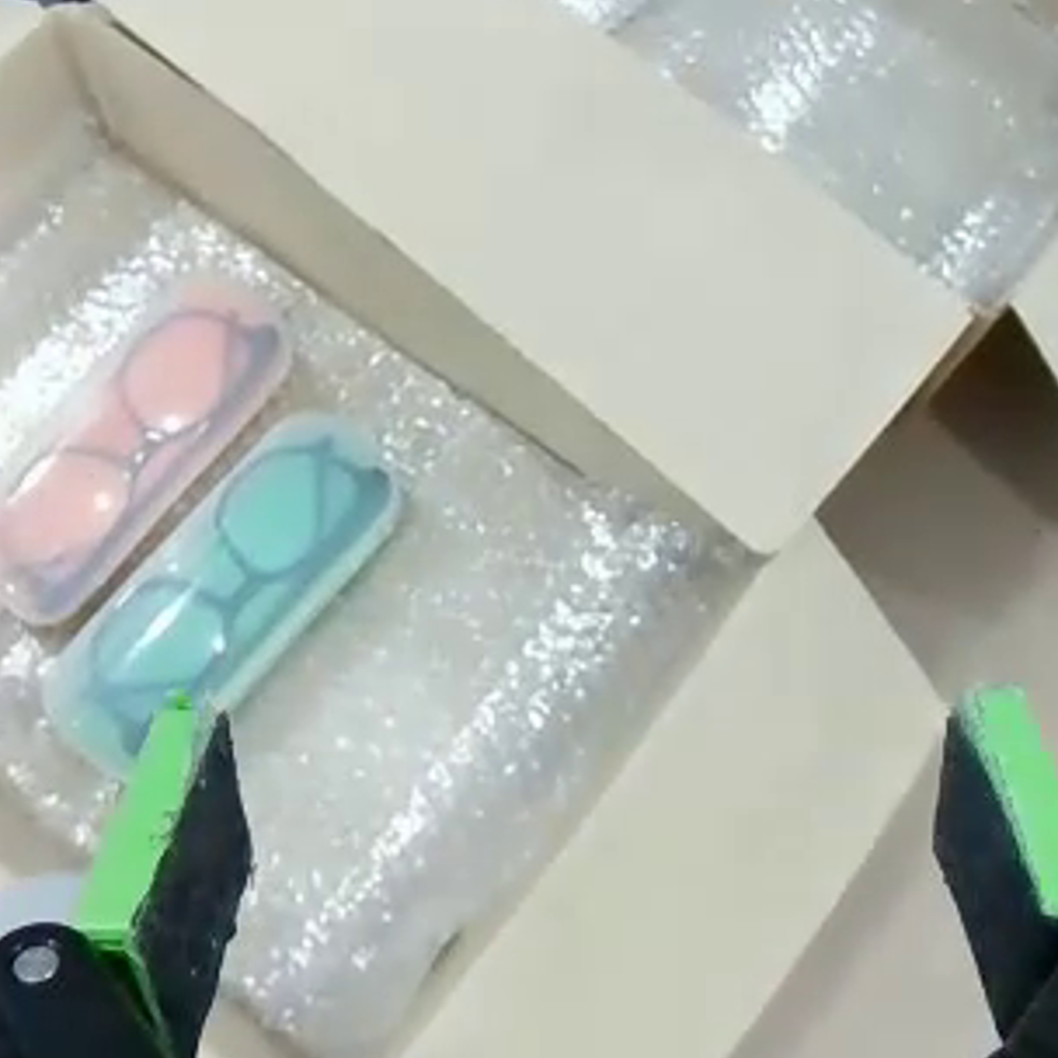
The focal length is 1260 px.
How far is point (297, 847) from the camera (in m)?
0.45
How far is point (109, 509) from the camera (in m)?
0.50
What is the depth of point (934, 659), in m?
0.49
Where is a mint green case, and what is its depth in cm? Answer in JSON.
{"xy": [224, 589], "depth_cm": 45.0}
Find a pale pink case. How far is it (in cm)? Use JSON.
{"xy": [133, 461], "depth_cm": 50.6}
